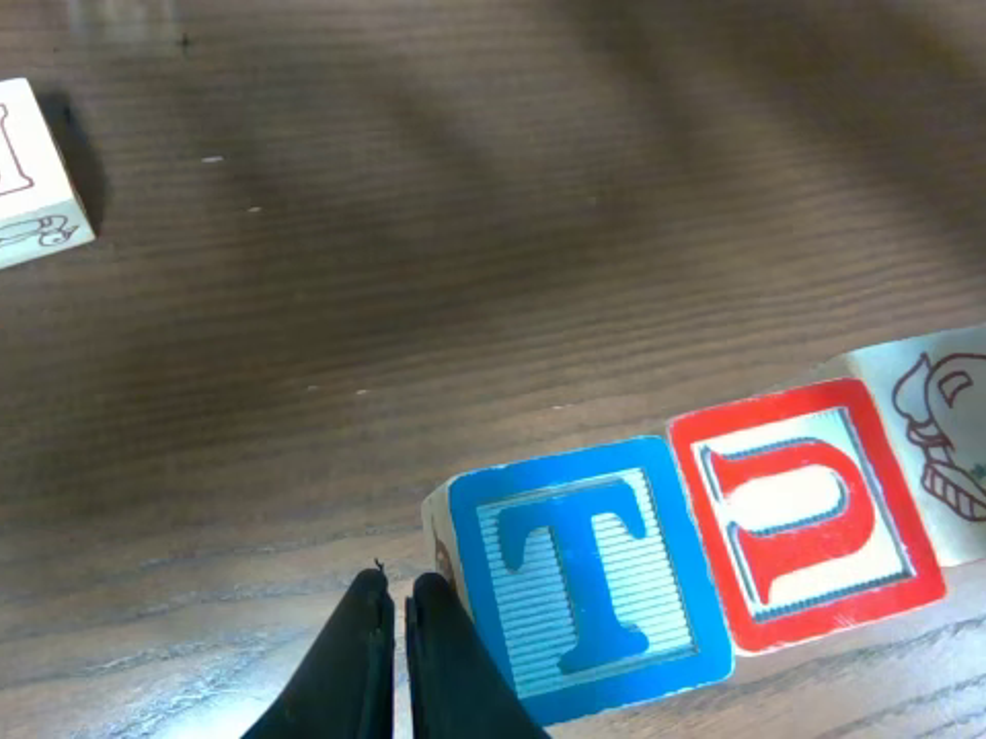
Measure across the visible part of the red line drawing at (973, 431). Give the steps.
Real size ~ 2.3 cm
Edges: (973, 354), (973, 520)
Size in the image = 520 - 354 = 166 px
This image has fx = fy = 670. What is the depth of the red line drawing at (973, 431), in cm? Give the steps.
Depth = focal length * real size / size in the image = 670 * 2.3 / 166 = 9.3 cm
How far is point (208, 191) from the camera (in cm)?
18.0
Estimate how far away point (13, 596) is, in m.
0.153
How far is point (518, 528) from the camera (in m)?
0.080
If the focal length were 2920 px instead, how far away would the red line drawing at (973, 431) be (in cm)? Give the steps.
Depth = focal length * real size / size in the image = 2920 * 2.3 / 166 = 40.5 cm
